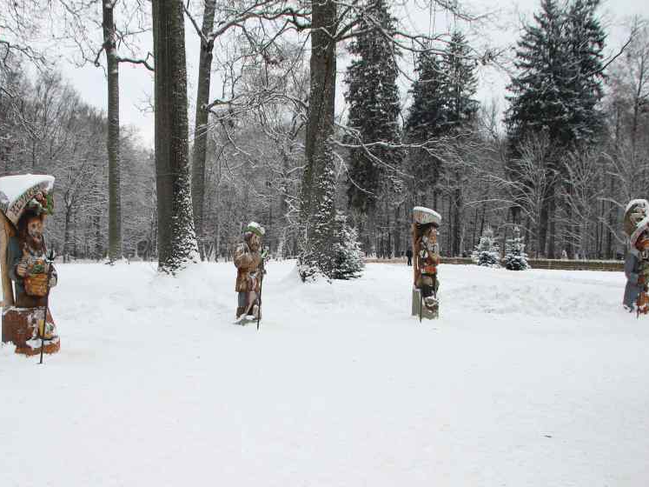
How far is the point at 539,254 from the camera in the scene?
94.7 feet

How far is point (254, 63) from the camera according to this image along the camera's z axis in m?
12.2

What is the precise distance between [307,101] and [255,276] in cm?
707

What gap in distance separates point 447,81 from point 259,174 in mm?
22198

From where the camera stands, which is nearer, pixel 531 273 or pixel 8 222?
pixel 8 222

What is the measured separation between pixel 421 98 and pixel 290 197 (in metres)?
16.2

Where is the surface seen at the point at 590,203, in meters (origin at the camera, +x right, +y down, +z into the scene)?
(18.47, -2.76, 30.31)

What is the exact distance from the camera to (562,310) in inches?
392

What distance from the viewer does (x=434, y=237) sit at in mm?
8782

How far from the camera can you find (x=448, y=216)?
4280cm

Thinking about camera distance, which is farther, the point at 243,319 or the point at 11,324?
the point at 243,319

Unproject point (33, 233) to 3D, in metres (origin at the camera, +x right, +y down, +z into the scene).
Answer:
(-3.38, -0.12, 4.91)

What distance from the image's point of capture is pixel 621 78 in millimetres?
28579

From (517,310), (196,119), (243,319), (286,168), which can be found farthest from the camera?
(286,168)

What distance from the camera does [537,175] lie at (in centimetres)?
2842

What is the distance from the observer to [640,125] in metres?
30.8

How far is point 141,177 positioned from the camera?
134ft

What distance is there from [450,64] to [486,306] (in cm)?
581

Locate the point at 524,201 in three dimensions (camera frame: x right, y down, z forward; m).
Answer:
(14.98, -3.17, 32.58)

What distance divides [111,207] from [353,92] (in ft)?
60.7

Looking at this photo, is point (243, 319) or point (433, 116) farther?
point (433, 116)

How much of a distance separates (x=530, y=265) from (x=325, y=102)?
713 inches

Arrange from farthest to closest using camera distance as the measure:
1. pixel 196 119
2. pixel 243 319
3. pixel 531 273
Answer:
pixel 531 273 → pixel 196 119 → pixel 243 319
